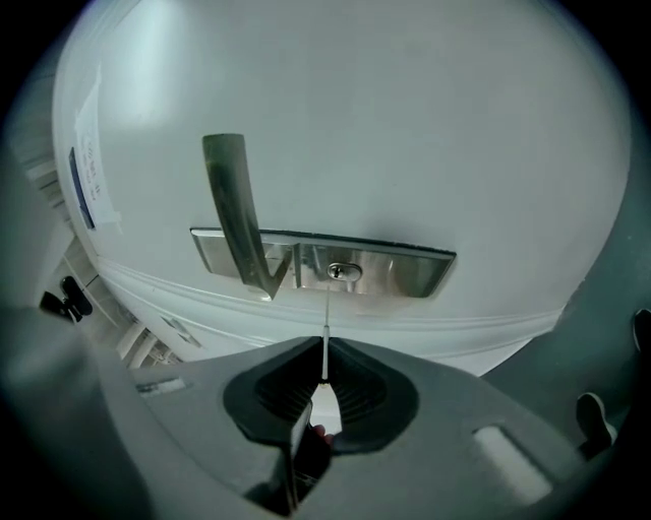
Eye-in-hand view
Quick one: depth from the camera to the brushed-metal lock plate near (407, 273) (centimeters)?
About 16.0 centimeters.
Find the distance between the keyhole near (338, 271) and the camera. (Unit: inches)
About 6.5 inches.
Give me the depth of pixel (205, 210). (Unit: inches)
About 5.7 inches.
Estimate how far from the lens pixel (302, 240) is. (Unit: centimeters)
About 15.0 centimeters.
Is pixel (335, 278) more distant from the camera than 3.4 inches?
Yep.
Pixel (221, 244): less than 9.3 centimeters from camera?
Nope.
